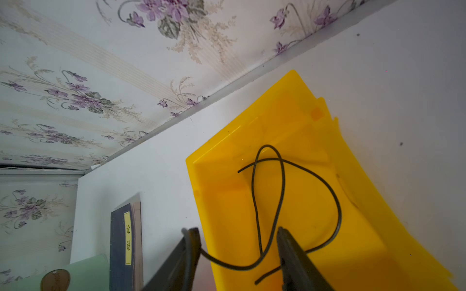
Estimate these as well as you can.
Input: Estimate the straight-line distance from the gripper tips to the dark blue book.
Output: 355 mm
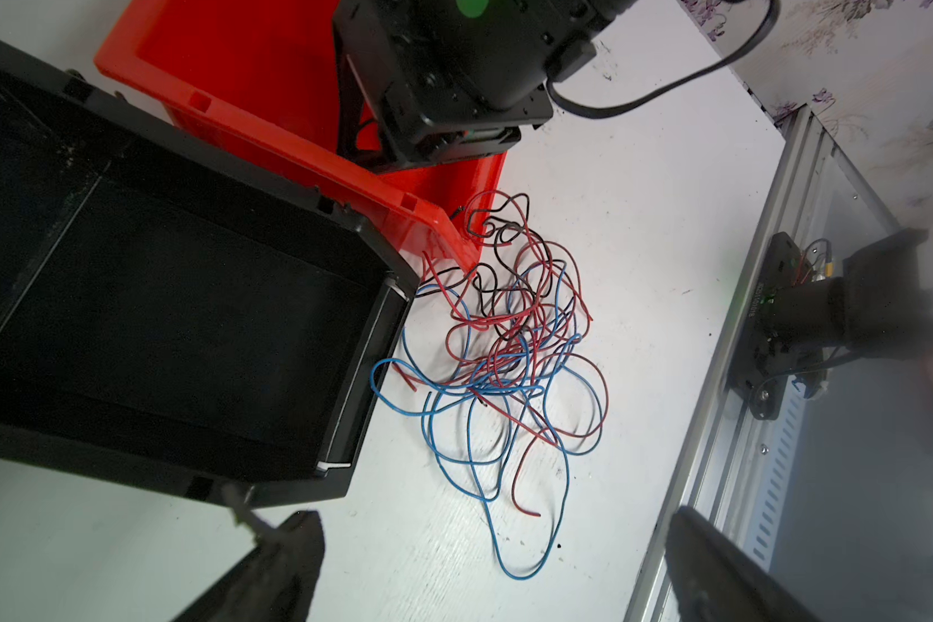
Input: Estimate the straight-line distance from the gripper tips to the round green sticker.
Output: 161 mm
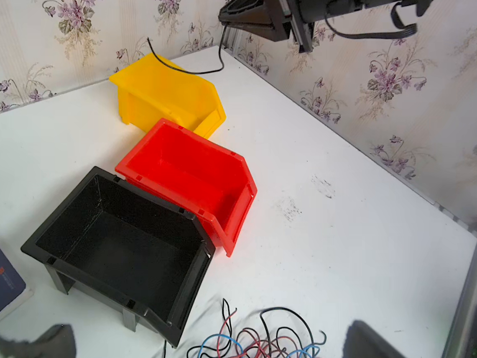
Input: Estimate the straight-line distance from the gripper tips to the black plastic bin @ <121, 244>.
Output: 307 mm
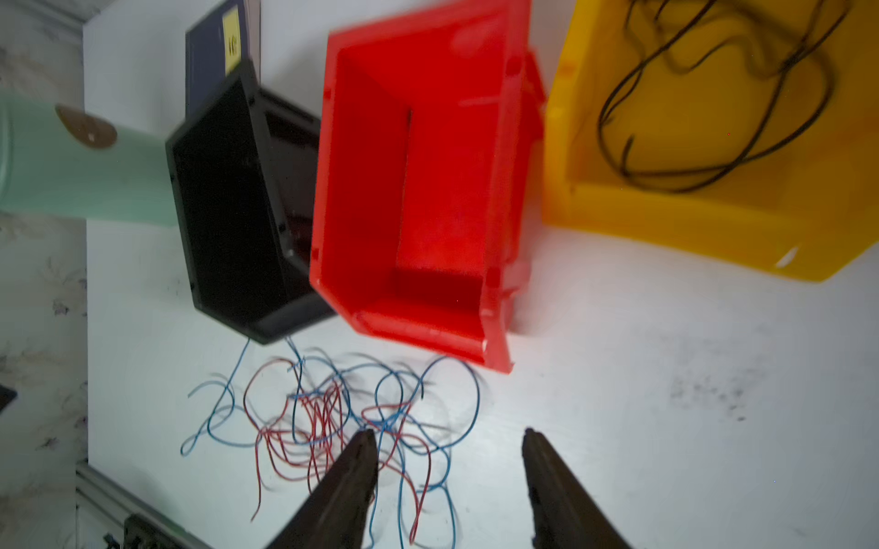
Input: Estimate the straight-line distance from the gripper tips to the dark blue book @ <224, 37>.
Output: 449 mm
